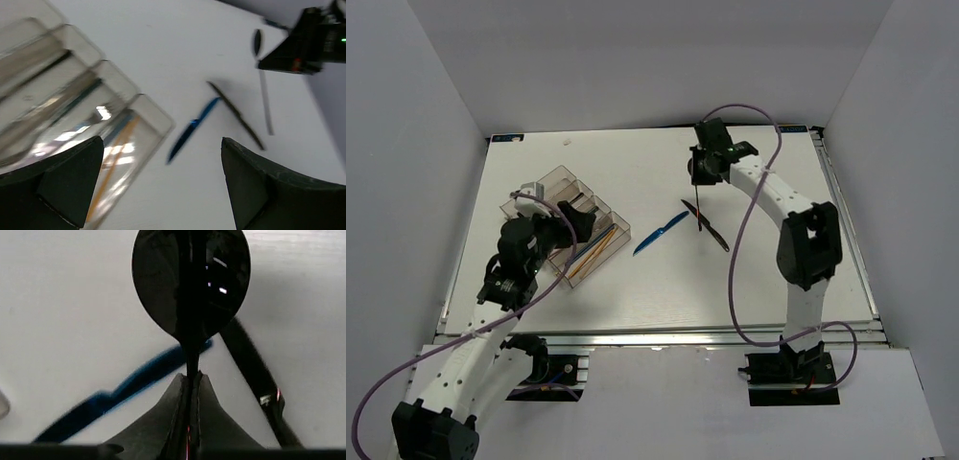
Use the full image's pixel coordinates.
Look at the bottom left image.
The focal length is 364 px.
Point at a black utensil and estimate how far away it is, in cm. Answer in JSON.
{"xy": [256, 378], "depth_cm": 27.1}
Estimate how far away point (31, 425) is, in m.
0.313
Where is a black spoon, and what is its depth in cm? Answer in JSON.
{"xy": [190, 267], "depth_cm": 11.8}
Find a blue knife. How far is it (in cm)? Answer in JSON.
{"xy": [130, 389], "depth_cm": 29.0}
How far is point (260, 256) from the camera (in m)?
0.252
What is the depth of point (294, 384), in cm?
27.0
